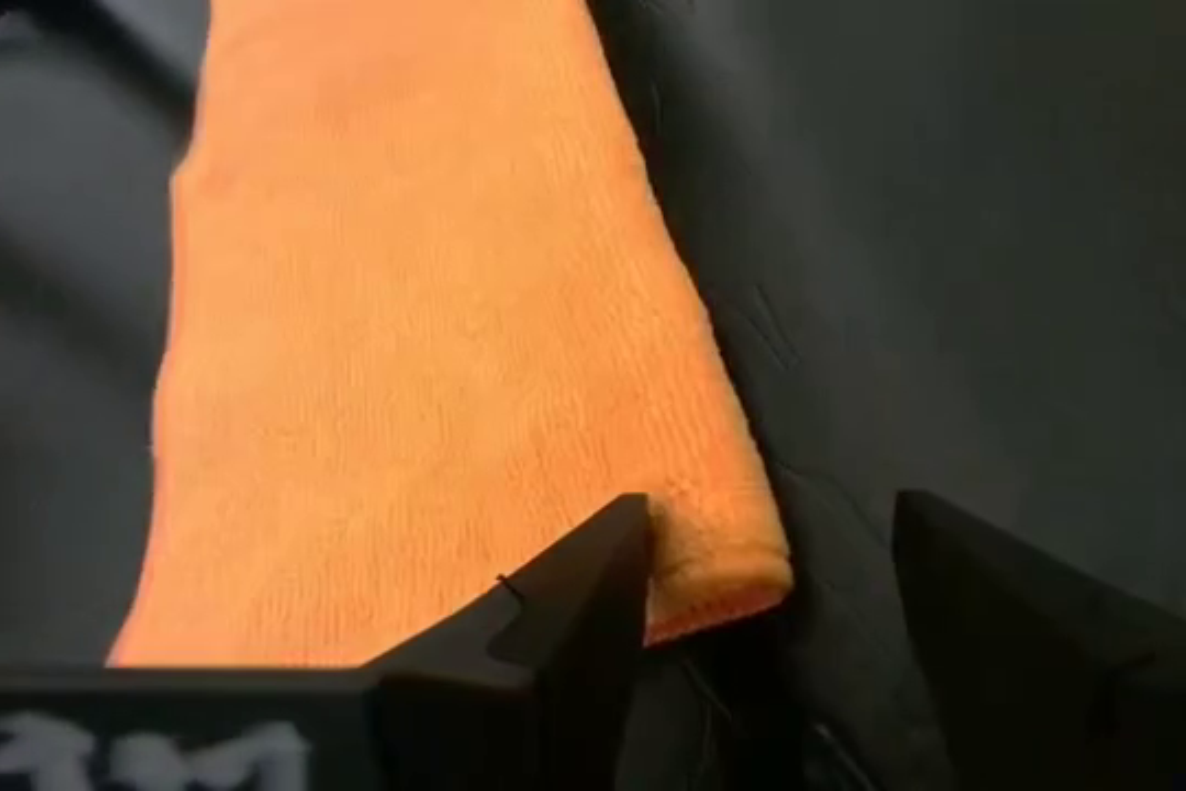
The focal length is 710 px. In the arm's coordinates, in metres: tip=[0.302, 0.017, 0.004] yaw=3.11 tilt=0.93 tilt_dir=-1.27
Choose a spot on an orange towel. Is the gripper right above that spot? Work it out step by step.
Orange towel: pixel (442, 370)
Spot straight below the gripper: (780, 530)
Gap right in the picture ~ -0.071 m
Gap up in the picture ~ 0.042 m
Picture right, in the arm's axes = (cos(yaw), sin(yaw)) = (cos(3.11), sin(3.11)) = (-1.000, 0.032)
Picture up, in the arm's axes = (-sin(yaw), cos(yaw)) = (-0.032, -1.000)
Move = gap right * picture right + gap up * picture up = -0.071 * (-1.000, 0.032) + 0.042 * (-0.032, -1.000) = (0.070, -0.044) m
New position = tip + move = (0.302, 0.017) + (0.070, -0.044) = (0.372, -0.027) m
Distance to move = sqrt(0.070**2 + (-0.044)**2) = 0.083 m
Lined up (within 0.02 m)? 0.083 >= 0.02, so no
